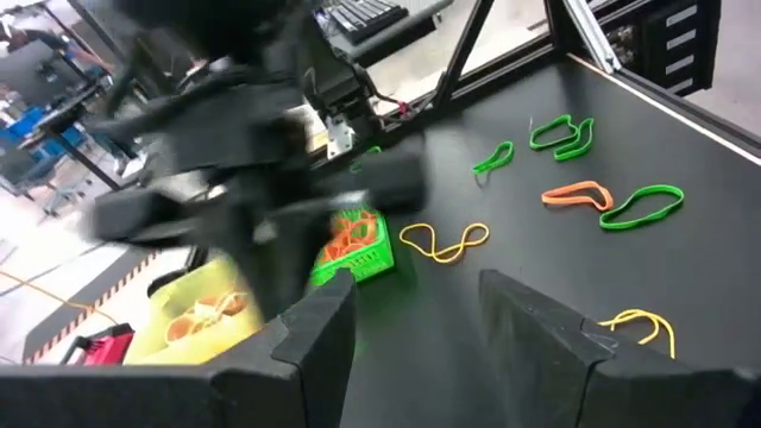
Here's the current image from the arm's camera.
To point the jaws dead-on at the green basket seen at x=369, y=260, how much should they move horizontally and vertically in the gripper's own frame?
Left by 28 millimetres and down by 143 millimetres.
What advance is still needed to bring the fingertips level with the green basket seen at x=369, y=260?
304 millimetres.
